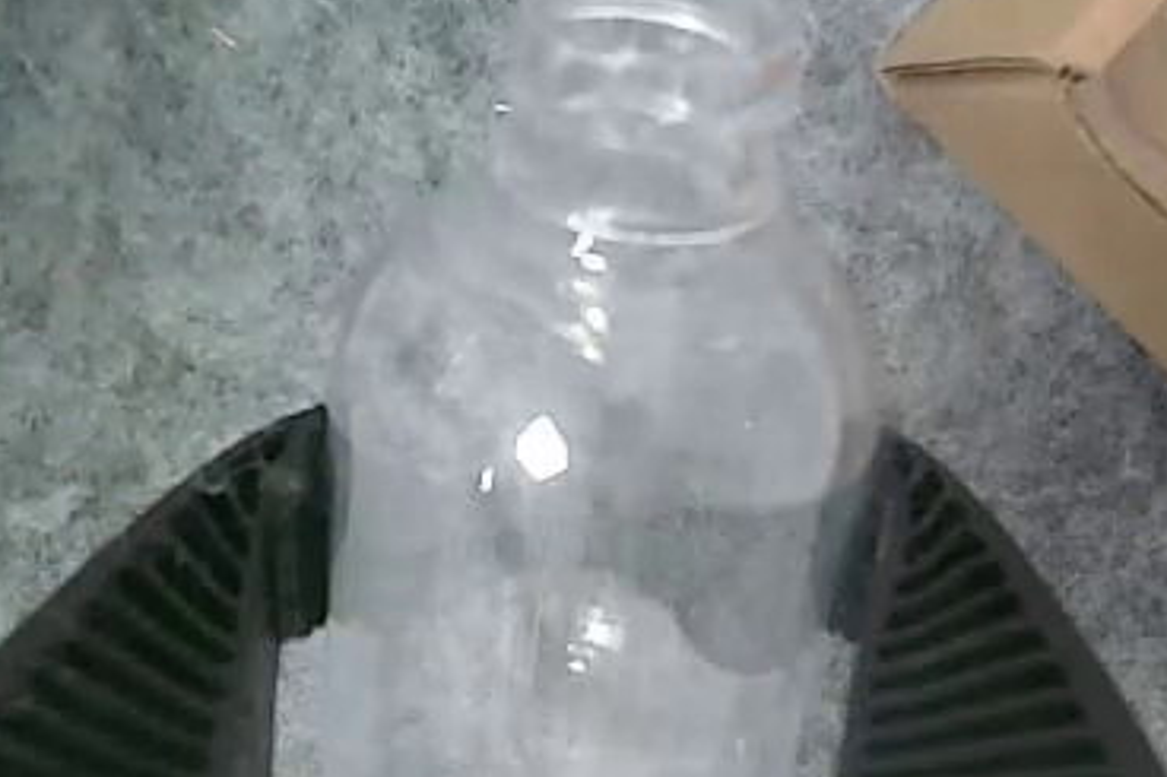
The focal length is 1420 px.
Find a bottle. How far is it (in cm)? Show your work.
Location: (550, 550)
Endpoints: (336, 472), (862, 482)
Size in pixels = sqrt((862 - 336)^2 + (482 - 472)^2) = 526 px
Real size ≈ 4.9 cm
Depth = focal length * real size / size in pixels = 1420 * 4.9 / 526 = 13.2 cm
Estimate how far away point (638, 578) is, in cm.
13.5
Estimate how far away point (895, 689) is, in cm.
10.0
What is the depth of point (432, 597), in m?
0.134
